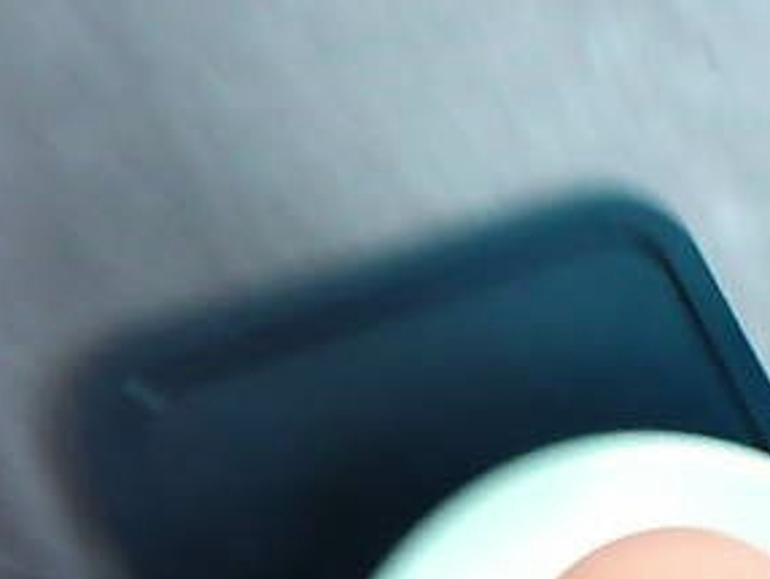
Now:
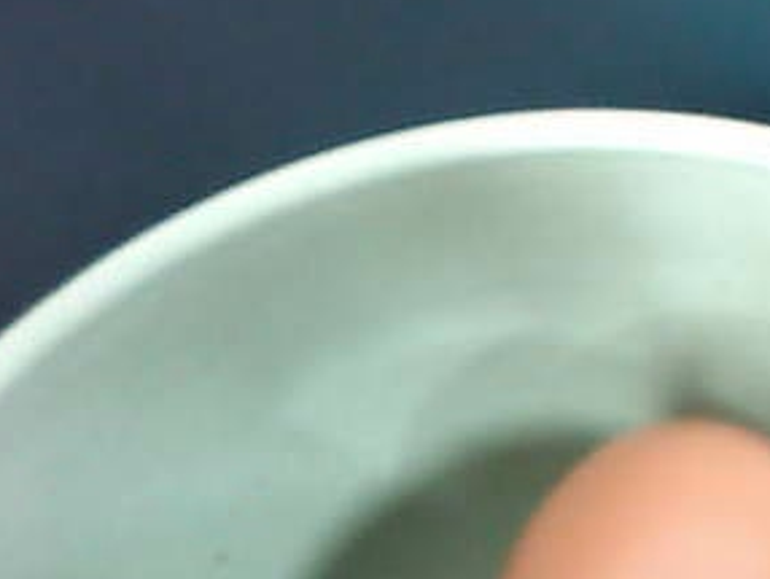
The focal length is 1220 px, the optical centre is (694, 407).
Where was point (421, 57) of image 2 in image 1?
[538, 394]
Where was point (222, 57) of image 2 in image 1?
[442, 391]
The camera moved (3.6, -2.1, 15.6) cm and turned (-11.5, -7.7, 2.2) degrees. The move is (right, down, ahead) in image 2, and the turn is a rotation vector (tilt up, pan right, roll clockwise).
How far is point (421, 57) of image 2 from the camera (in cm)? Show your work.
Same point in image 1: (538, 394)
Lens distortion: small
Corrected for the turn = (538, 394) rotated by (11.5, 7.7, -2.2) degrees = (697, 149)
Shift in x = 697 - 421 = 276 px
Pixels from centre = 697 - 694 = 3 px
Depth = (focal length * move right - pixels from centre * move ahead) / shift = (1220 * 3.6 - 3 * 15.6) / 276 = (4392 - 46.8) / 276 = 4345.2 / 276 = 15.7 cm
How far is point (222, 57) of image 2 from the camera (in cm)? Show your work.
Same point in image 1: (442, 391)
Lens distortion: small
Corrected for the turn = (442, 391) rotated by (11.5, 7.7, -2.2) degrees = (601, 151)
Shift in x = 601 - 222 = 379 px
Pixels from centre = 601 - 694 = -93 px
Depth = (focal length * move right - pixels from centre * move ahead) / shift = (1220 * 3.6 - (-93) * 15.6) / 379 = (4392 - (-1450.8)) / 379 = 5842.8 / 379 = 15.4 cm
